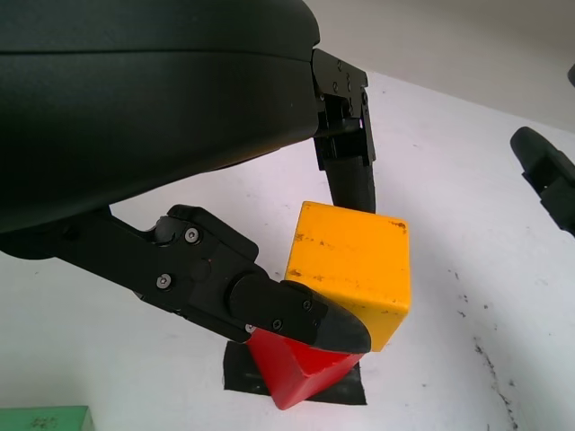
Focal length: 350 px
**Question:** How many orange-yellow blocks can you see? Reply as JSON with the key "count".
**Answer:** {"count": 1}

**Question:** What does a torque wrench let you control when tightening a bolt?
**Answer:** How much twisting force is applied

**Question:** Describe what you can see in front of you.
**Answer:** Black gripper fingers extend over a scuffed white surface, next to an orange-yellow block. A red block sits partly hidden beneath a finger, near a black patch on the surface. Part of a green object shows in the lower left corner, and some dark parts poke in from the right edge.

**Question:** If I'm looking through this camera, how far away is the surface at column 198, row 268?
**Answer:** Approximately 8.5 cm

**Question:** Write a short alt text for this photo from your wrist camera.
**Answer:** A black robotic gripper reaches over colored blocks on a white surface.

